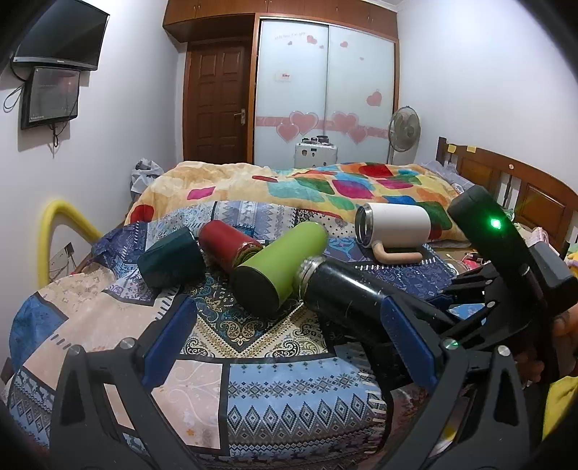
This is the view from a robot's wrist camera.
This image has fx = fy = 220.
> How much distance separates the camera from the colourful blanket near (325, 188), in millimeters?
815 millimeters or so.
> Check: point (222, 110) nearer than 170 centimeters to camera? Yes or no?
No.
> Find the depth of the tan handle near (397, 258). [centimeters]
I'd estimate 34.0 centimeters.
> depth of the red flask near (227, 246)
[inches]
Somewhere near 11.3 inches.
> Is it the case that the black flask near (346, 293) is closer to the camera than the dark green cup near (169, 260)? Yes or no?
Yes.
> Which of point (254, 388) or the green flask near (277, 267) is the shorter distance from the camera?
Closer: point (254, 388)
